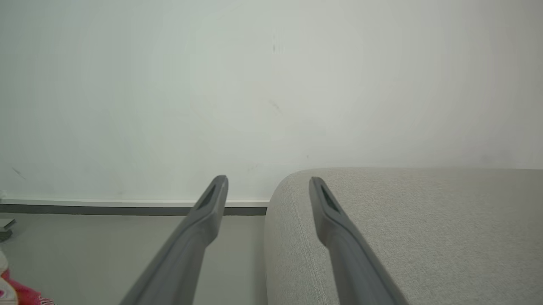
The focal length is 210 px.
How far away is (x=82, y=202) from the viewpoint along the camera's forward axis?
73.8 cm

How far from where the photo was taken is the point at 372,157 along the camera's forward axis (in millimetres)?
760

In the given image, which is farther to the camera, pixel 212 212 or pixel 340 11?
pixel 340 11

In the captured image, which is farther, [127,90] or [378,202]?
[127,90]

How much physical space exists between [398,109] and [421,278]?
61.2cm

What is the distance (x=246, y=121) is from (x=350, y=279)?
2.090 ft

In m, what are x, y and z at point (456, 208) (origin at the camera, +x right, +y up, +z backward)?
(0.299, -0.064, -0.320)

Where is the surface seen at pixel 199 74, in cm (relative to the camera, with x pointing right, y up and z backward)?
(-20.5, 27.2, -59.0)

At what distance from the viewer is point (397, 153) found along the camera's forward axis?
75.8 cm

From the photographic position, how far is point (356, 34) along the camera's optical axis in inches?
22.50

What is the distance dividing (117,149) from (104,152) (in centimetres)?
4.6

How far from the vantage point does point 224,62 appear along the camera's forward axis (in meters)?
0.581

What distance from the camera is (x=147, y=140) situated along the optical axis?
0.665m

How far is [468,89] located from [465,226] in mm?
642

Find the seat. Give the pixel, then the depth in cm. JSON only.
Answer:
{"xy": [424, 224], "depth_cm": 29.2}

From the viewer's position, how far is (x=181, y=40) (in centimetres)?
54.9

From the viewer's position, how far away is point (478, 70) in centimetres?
63.2
